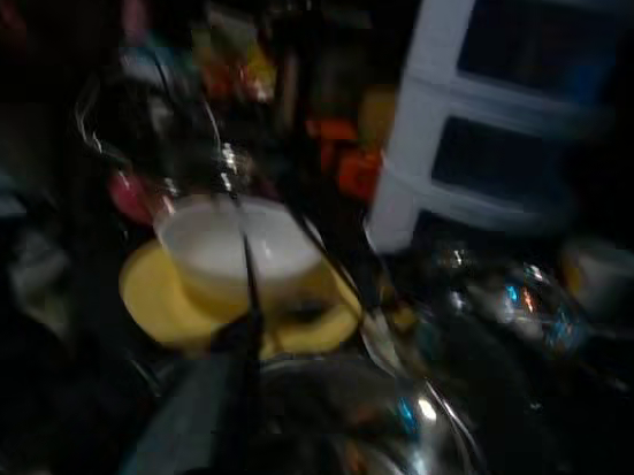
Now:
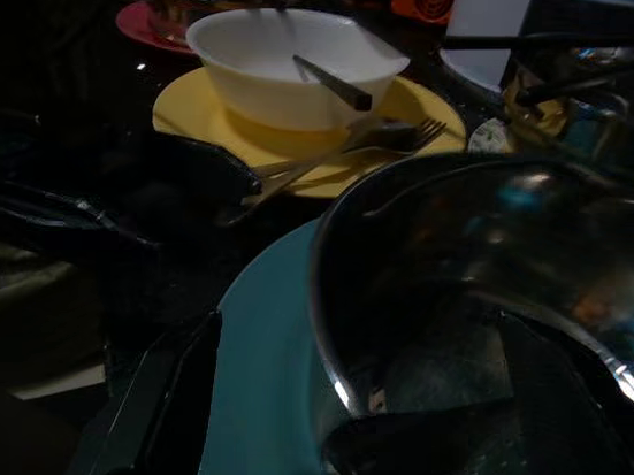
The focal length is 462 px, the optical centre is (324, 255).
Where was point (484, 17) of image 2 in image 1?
[391, 213]
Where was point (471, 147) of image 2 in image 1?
[363, 322]
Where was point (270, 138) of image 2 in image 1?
[214, 307]
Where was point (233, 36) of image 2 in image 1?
[197, 222]
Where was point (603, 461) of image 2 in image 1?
on the gripper
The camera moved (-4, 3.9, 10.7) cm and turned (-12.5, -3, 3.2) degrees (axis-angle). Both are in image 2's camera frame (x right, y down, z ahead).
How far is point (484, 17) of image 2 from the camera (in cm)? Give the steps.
In image 1: (391, 213)
Lens distortion: small
Corrected for the turn = (391, 213) rotated by (12.5, 3, -3.2) degrees = (414, 102)
Shift in y = 102 − 17 = 85 px
Pixels from centre = 102 − 255 = -153 px
Depth = (focal length × move down − pixels from centre × move ahead) / shift = (462 × 3.9 − (-153) × 10.7) / 85 = (1801.8 − (-1637.1)) / 85 = 3438.9 / 85 = 40.5 cm
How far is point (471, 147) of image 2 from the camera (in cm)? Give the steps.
In image 1: (363, 322)
Lens distortion: small
Corrected for the turn = (363, 322) rotated by (12.5, 3, -3.2) degrees = (388, 218)
Shift in x = 388 − 471 = -83 px
Pixels from centre = 388 − 324 = 64 px
Depth = (focal length × move right − pixels from centre × move ahead) / shift = (462 × (-4) − 64 × 10.7) / (-83) = (-1848 − 684.8) / (-83) = -2532.8 / (-83) = 30.5 cm
